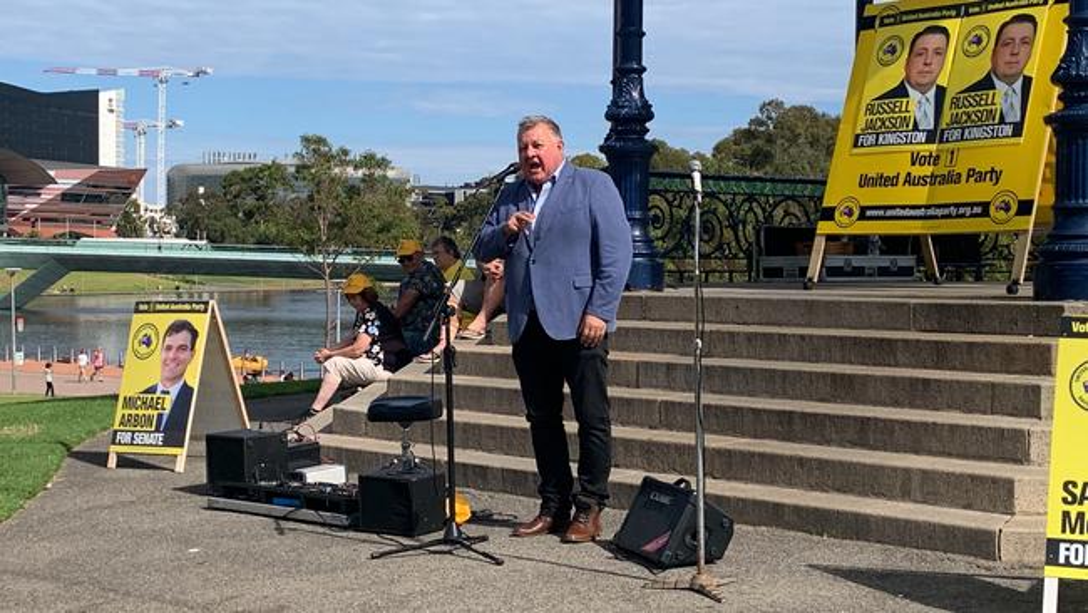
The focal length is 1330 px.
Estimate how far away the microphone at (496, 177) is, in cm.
641.4
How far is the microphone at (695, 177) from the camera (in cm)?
529.9
